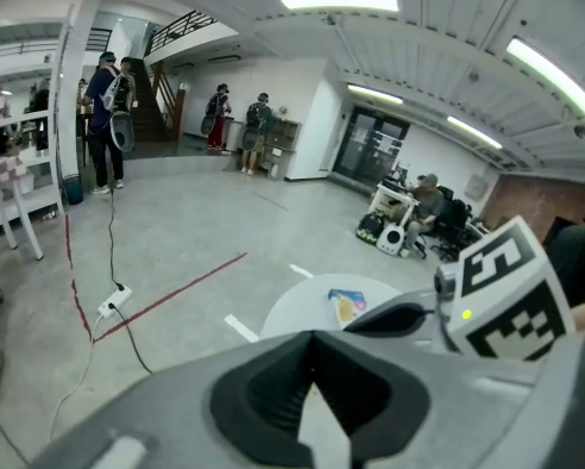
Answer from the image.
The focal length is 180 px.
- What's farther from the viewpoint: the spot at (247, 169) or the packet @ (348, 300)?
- The spot at (247, 169)
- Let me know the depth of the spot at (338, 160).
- ~554 centimeters
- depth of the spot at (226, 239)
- ~160 centimeters
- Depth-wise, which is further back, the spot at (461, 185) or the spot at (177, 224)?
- The spot at (461, 185)
